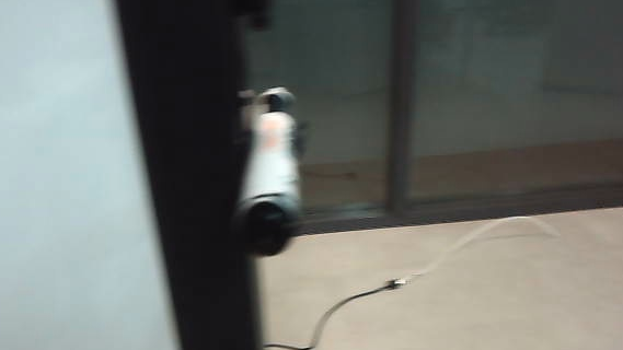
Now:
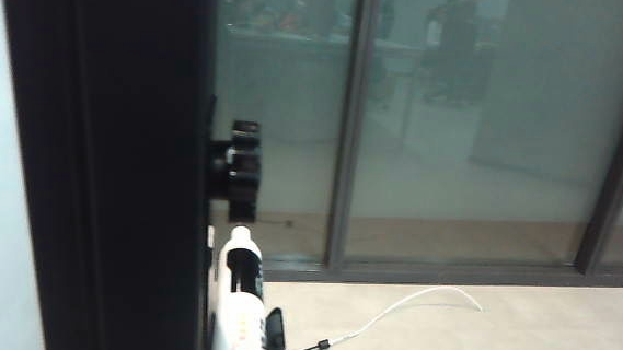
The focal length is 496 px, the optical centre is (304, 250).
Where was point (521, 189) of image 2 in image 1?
[592, 106]
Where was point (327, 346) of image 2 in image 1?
[395, 285]
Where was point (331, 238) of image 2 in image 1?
[392, 180]
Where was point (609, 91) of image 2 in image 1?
out of view
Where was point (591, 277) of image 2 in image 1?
out of view
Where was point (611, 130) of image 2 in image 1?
out of view
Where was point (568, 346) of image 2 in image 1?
out of view
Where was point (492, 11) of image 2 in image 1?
out of view
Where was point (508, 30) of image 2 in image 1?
out of view
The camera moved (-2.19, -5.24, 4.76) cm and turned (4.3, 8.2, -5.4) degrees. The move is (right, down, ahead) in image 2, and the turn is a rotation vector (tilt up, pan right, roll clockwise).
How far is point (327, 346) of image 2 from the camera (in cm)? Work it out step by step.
Match in image 1: (395, 285)
Lens distortion: small
With the camera's turn undone = (395, 285) rotated by (-4.3, -8.2, 5.4) degrees = (318, 327)
Disparity in y = 327 - 346 = -19 px
Pixels from centre = 327 - 250 = 77 px
Depth = (focal length × move down - pixels from centre × move ahead) / disparity = (496 × (-5.24) - 77 × 4.76) / (-19) = (-2599.04 - 366.52) / (-19) = -2965.56 / (-19) = 156.1 cm
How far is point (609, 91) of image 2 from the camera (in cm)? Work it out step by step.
Match in image 1: out of view, so can't triangulate
Depth by eye ≈ 156.7 cm
